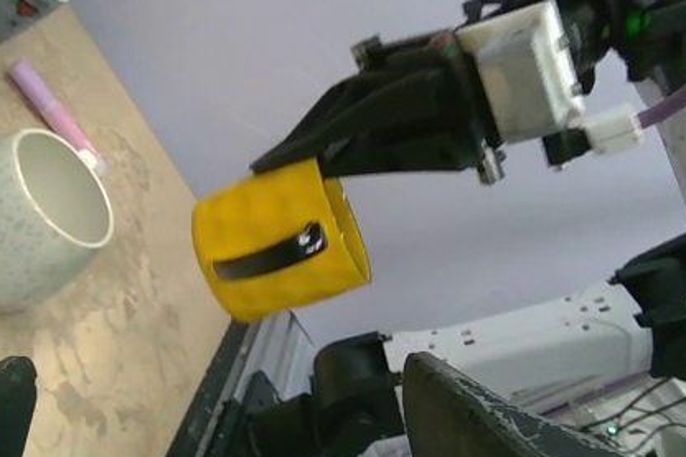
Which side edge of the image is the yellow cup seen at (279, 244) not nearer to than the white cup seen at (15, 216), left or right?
left
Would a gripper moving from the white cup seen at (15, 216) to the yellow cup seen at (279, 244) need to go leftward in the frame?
no
